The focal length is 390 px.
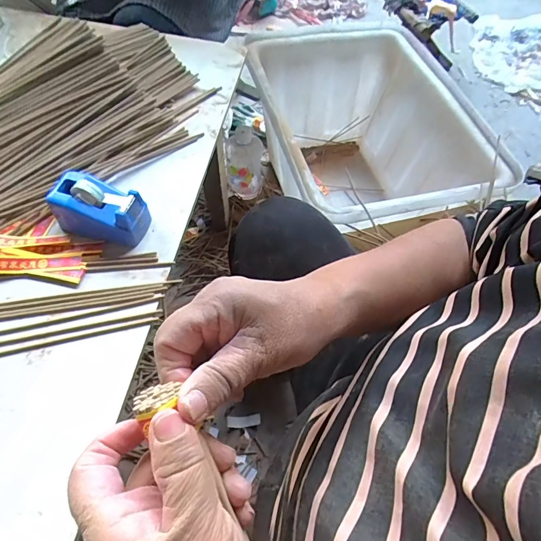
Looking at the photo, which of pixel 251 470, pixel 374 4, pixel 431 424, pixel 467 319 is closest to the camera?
pixel 431 424

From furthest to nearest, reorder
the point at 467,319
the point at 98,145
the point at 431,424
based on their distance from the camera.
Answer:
the point at 98,145
the point at 467,319
the point at 431,424

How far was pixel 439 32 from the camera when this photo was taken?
131.7 centimetres

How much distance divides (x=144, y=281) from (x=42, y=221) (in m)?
0.153

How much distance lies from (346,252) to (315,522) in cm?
31.3

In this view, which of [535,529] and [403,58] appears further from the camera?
[403,58]

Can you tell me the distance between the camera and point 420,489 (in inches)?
6.78

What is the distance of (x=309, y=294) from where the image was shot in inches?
8.96

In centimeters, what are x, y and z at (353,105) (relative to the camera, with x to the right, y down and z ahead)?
(22.6, -45.0, 107.1)

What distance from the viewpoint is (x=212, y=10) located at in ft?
2.879

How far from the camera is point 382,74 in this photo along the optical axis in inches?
38.58

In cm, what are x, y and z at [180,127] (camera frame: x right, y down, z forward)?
(-13.1, -20.8, 57.2)

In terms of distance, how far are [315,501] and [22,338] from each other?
0.340 meters

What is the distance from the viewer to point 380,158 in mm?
1147

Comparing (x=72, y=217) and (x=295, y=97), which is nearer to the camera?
(x=72, y=217)

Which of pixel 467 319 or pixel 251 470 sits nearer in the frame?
pixel 467 319

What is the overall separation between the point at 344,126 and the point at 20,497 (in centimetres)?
109.1

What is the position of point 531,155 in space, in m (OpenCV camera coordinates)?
(0.826, -0.364, 1.240)

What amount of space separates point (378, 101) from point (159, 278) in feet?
2.818

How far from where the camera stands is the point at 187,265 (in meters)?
0.917

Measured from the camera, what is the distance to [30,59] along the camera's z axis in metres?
0.533

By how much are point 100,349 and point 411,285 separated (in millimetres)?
305

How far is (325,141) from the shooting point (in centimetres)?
113.2
